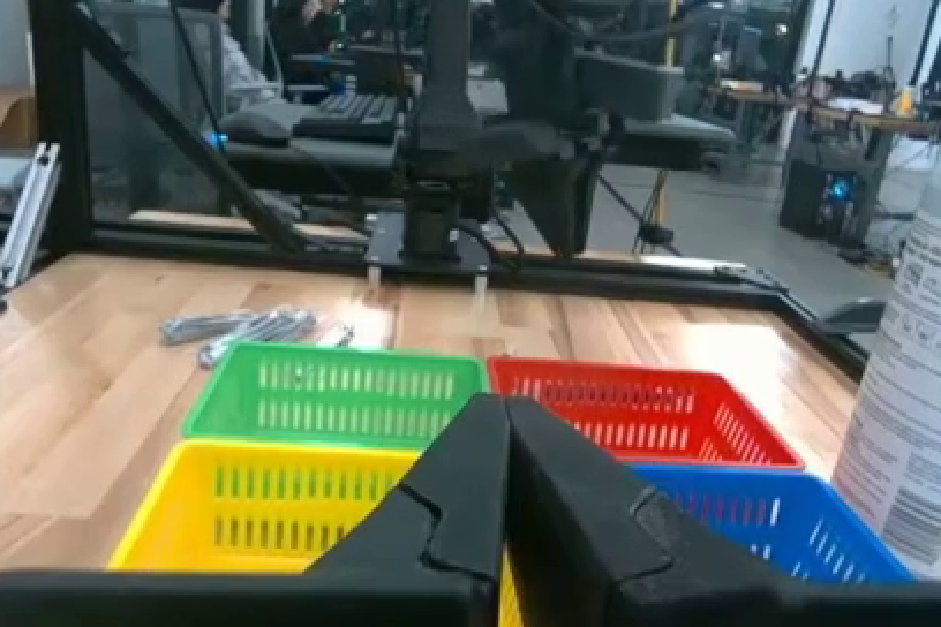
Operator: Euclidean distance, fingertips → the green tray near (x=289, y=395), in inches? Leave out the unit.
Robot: 14.2
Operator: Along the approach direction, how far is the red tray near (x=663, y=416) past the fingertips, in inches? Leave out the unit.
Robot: 12.5
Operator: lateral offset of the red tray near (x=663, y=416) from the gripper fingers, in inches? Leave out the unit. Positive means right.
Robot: 5.0
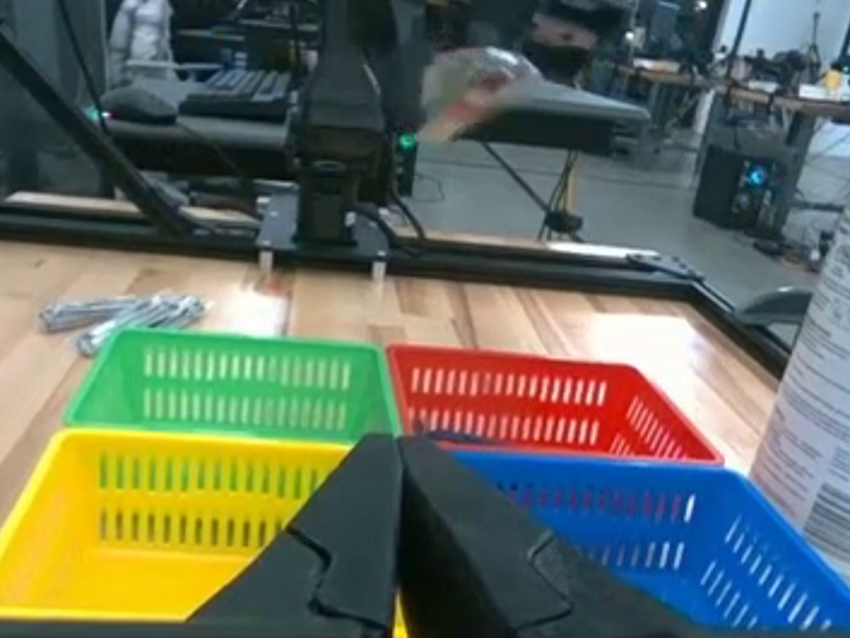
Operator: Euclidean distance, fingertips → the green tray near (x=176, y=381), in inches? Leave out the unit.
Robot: 13.8
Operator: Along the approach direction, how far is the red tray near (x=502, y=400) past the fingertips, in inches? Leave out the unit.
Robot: 12.6
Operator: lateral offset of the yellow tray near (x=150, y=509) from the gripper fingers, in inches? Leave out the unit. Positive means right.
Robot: -3.6
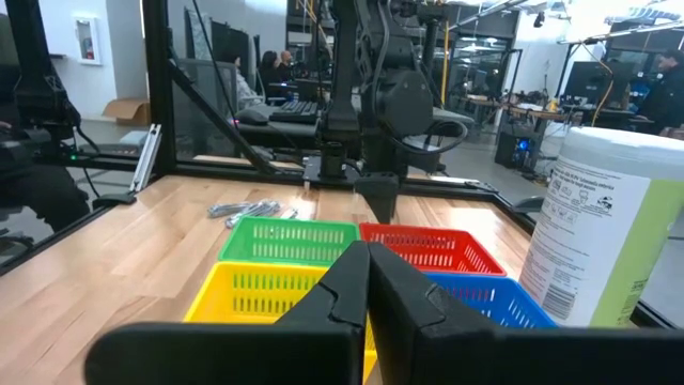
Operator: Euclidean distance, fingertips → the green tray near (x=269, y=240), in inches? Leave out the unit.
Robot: 14.1
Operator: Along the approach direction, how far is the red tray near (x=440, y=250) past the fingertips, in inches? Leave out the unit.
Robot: 12.5
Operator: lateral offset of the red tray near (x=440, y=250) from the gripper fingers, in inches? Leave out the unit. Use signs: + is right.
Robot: 5.0
